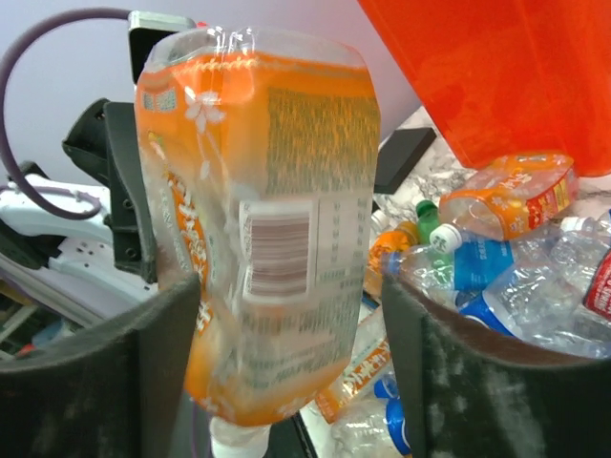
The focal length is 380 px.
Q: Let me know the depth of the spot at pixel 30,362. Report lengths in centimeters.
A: 6.7cm.
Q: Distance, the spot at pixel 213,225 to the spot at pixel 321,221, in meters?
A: 0.037m.
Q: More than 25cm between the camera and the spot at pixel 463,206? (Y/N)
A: Y.
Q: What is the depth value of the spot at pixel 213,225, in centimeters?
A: 12.8cm.
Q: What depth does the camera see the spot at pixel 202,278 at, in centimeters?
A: 14.1cm.
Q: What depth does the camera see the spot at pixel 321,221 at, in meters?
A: 0.132m.
